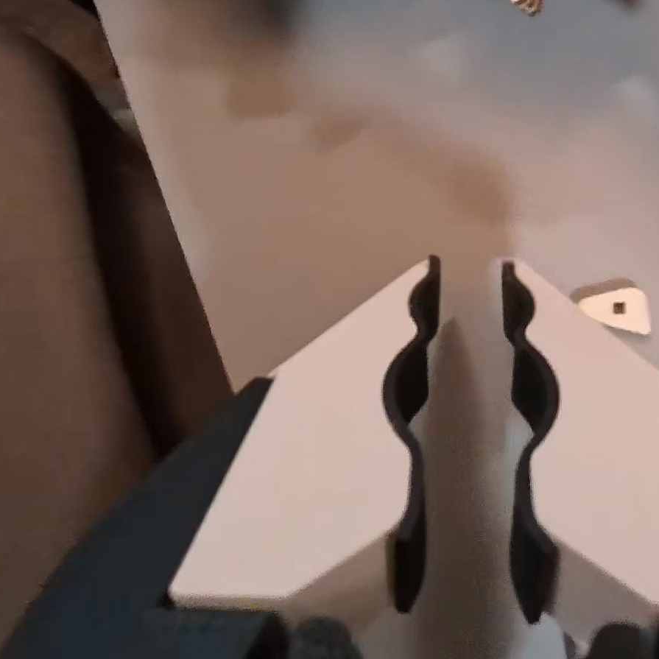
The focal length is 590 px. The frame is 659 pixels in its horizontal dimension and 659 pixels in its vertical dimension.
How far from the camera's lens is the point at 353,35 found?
0.185 metres

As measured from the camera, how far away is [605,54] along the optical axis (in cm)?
14.7

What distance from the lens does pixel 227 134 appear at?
0.204m

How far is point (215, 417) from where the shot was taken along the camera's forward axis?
0.094 meters

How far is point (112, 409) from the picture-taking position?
0.640 ft

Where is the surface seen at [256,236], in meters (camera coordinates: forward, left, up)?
(0.196, 0.020, 0.029)

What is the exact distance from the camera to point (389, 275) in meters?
0.173

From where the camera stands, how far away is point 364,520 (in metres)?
0.073

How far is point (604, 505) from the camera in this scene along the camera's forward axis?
0.068 metres

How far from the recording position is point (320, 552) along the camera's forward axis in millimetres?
70
